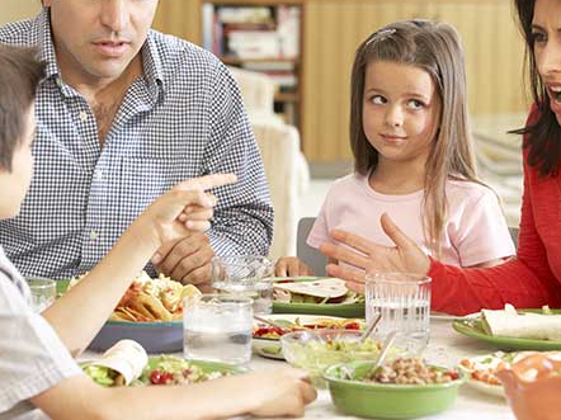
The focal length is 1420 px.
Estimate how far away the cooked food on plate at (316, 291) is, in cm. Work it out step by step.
Opposite edges: (274, 296), (361, 297)
Real span ≈ 13.4 cm
Apparent span = √((361 − 274)² + (297 − 296)²) = 87 px
Distance from the camera = focal length × real span ÷ apparent span = 1420 × 13.4 ÷ 87 = 218.7 cm
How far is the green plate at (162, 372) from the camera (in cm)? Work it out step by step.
Opposite edges: (87, 374), (240, 368)
Real span ≈ 18.7 cm
Apparent span = √((240 − 87)² + (374 − 368)²) = 153 px
Distance from the camera = focal length × real span ÷ apparent span = 1420 × 18.7 ÷ 153 = 173.6 cm
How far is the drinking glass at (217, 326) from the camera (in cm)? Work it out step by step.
Opposite edges: (217, 294), (218, 363)
Real span ≈ 8.9 cm
Apparent span = √((218 − 217)² + (363 − 294)²) = 69 px
Distance from the camera = focal length × real span ÷ apparent span = 1420 × 8.9 ÷ 69 = 183.2 cm
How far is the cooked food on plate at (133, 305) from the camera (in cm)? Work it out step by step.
Opposite edges: (60, 294), (201, 294)
Real span ≈ 19.4 cm
Apparent span = 201 − 60 = 141 px
Distance from the camera = focal length × real span ÷ apparent span = 1420 × 19.4 ÷ 141 = 195.4 cm
